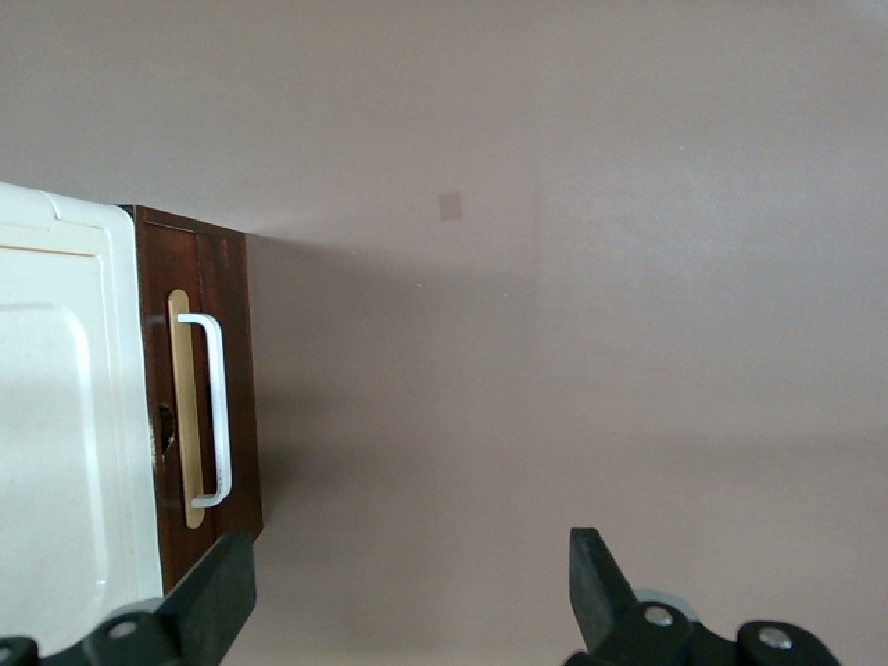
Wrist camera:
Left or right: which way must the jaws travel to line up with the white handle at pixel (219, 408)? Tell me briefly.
The white handle at pixel (219, 408)? left.
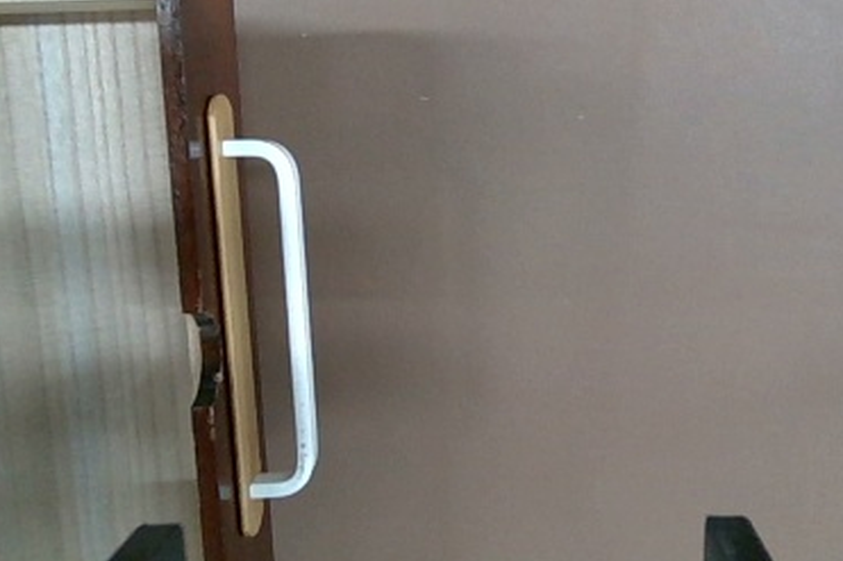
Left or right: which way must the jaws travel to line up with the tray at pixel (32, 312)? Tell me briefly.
The tray at pixel (32, 312)? left.
